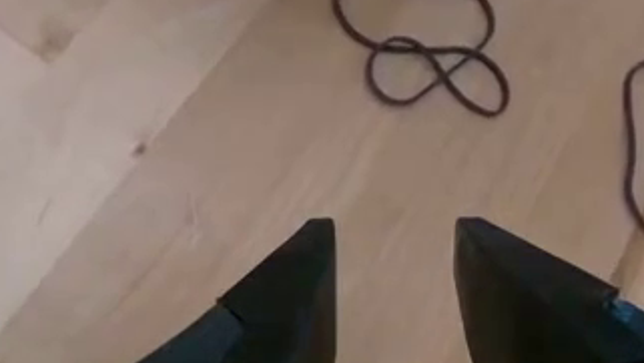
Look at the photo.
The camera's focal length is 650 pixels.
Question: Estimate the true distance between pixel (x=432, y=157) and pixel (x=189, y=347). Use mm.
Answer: 212mm

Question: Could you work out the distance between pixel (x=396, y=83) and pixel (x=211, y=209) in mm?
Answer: 92mm

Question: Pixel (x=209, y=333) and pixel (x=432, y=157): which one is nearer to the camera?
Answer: pixel (x=209, y=333)

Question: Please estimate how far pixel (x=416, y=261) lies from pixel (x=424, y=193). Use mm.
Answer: 28mm

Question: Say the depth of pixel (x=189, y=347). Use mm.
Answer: 65mm

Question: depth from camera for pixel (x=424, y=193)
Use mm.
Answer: 264mm

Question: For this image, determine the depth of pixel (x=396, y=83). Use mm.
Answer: 269mm

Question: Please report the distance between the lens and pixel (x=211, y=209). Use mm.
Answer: 242mm

